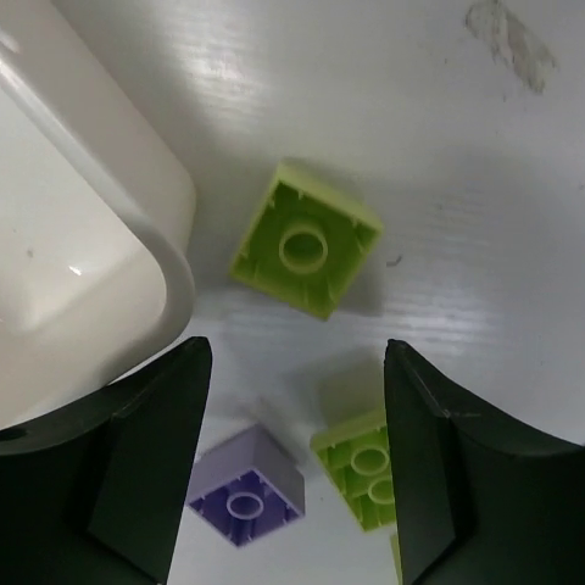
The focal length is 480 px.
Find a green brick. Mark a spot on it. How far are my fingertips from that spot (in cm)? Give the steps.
Where the fingertips would meet: at (288, 350), depth ≈ 14.9 cm
Green brick: at (310, 240), depth ≈ 13.1 cm
Ahead = object depth - fingertip depth = 13.1 - 14.9 = -1.8 cm
Right of the fingertips ≈ 0.7 cm
Down from the fingertips ≈ -3.2 cm
Straight-line distance = √(ahead² + right² + down²) = √((-1.8)² + 0.7² + (-3.2)²) = 3.7 cm
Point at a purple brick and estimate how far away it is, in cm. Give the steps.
Pixel: (248, 490)
Edges: (199, 515), (292, 463)
Span in the image = √((292 - 199)² + (515 - 463)²) = 107 px
Real span ≈ 3.8 cm
Depth = focal length · real span / span in the image = 480 · 3.8 / 107 = 17.0 cm
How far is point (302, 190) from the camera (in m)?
0.120
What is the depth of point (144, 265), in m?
0.150
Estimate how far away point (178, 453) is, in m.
0.117
